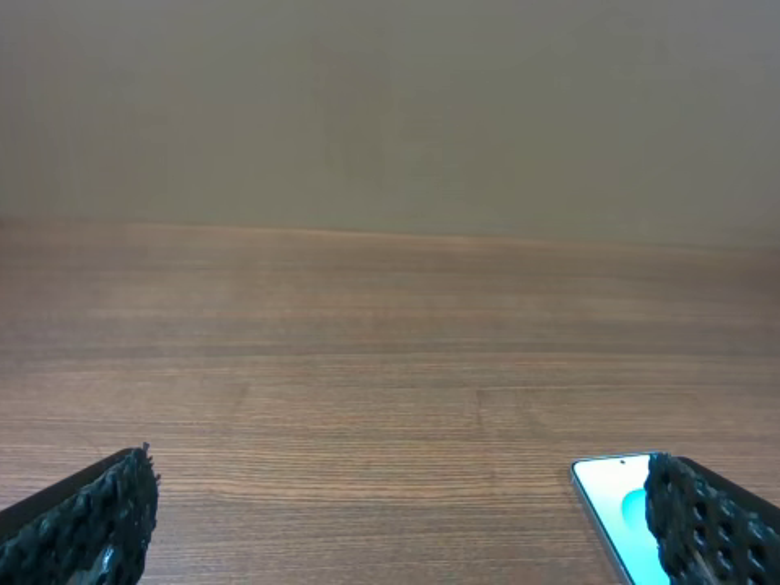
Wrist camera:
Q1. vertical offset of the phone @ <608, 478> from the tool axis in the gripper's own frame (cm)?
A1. 16.2 centimeters down

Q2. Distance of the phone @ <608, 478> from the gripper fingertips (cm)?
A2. 25.7 centimeters

